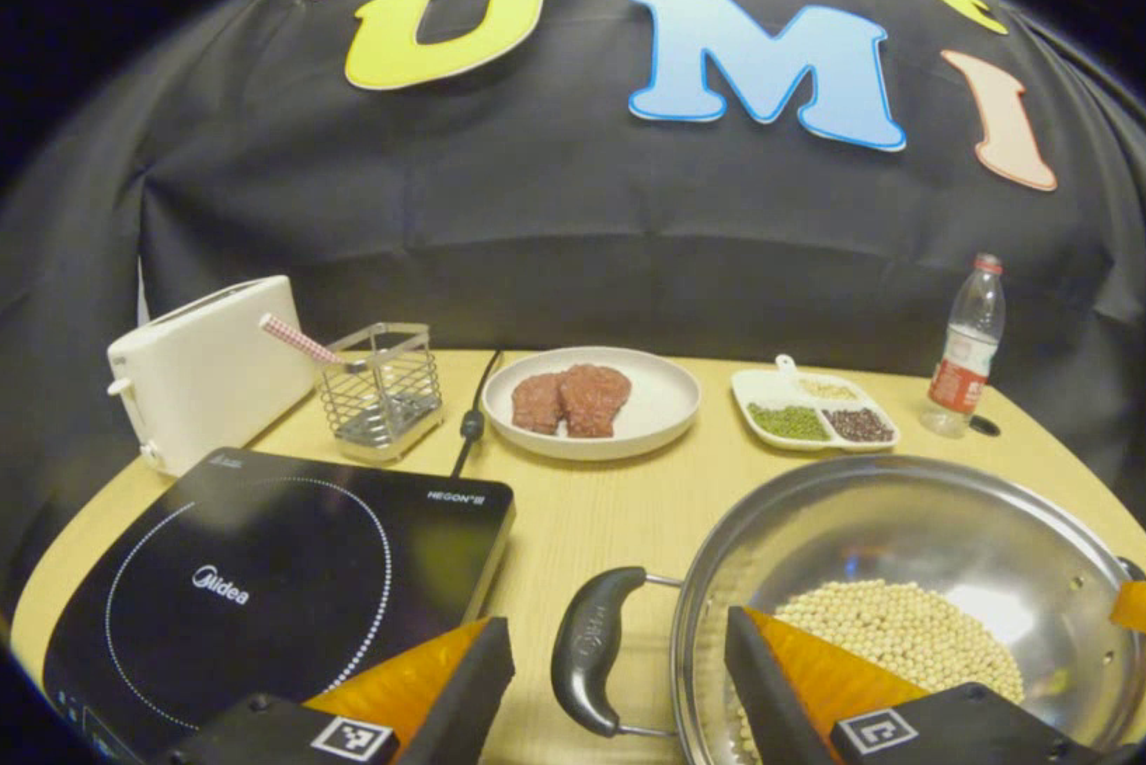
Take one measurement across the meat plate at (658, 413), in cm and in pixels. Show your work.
Real size ~ 21.4 cm
Opposite edges: (483, 403), (699, 403)
Size in pixels = 699 - 483 = 216 px
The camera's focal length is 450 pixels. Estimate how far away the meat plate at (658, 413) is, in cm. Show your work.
Distance = focal length * real size / size in pixels = 450 * 21.4 / 216 = 44.6 cm
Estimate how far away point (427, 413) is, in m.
0.41
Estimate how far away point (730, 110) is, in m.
0.39
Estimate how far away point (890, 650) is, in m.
0.17
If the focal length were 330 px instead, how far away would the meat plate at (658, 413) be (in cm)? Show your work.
Distance = focal length * real size / size in pixels = 330 * 21.4 / 216 = 32.7 cm
